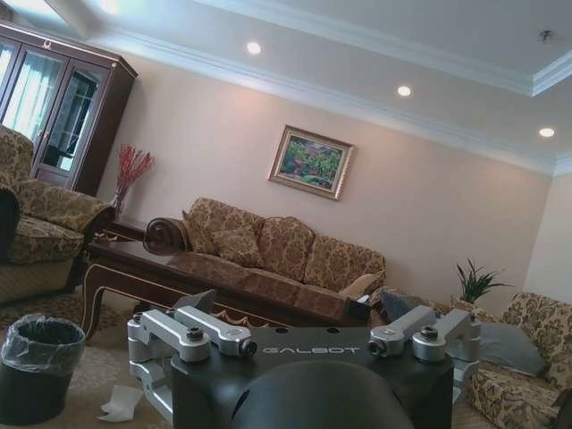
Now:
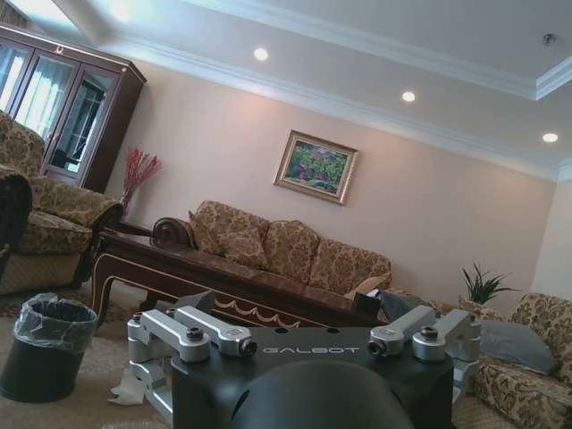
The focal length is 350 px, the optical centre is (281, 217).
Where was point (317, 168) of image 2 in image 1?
[312, 163]
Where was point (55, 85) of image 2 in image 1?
[45, 81]
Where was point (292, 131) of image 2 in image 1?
[287, 126]
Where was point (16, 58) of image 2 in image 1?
[3, 53]
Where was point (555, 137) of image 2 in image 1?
[552, 131]
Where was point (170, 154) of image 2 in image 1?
[163, 150]
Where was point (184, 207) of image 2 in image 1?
[178, 205]
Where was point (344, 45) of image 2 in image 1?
[338, 40]
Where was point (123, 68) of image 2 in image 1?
[113, 63]
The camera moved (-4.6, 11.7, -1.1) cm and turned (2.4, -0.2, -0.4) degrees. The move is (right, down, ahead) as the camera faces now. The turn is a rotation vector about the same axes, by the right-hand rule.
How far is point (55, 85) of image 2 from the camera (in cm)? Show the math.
Match in image 1: (45, 81)
Lens distortion: small
With the camera's turn undone = (45, 81) rotated by (-2.4, 0.2, 0.4) degrees = (51, 96)
Parallax in y = 96 − 85 = 11 px
Pixels from centre = 96 − 217 = -121 px
Depth = (focal length × move down − pixels from centre × move ahead) ÷ parallax = (350 × 11.7 − (-121) × (-1.1)) ÷ 11 = (4095 − 133.1) ÷ 11 = 3961.9 ÷ 11 = 360.2 cm
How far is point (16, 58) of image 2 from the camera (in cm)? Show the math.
Match in image 1: (3, 53)
Lens distortion: small
With the camera's turn undone = (3, 53) rotated by (-2.4, 0.2, 0.4) degrees = (11, 69)
Parallax in y = 69 − 58 = 11 px
Pixels from centre = 69 − 217 = -148 px
Depth = (focal length × move down − pixels from centre × move ahead) ÷ parallax = (350 × 11.7 − (-148) × (-1.1)) ÷ 11 = (4095 − 162.8) ÷ 11 = 3932.2 ÷ 11 = 357.5 cm
